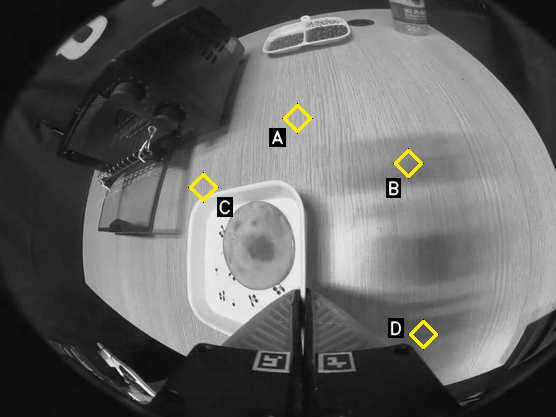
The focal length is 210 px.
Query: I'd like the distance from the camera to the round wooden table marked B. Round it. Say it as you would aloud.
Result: fifteen centimetres
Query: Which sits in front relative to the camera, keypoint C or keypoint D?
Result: keypoint D
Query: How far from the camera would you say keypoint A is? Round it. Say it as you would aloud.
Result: twenty-two centimetres
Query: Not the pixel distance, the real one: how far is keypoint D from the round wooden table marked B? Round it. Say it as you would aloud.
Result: sixteen centimetres
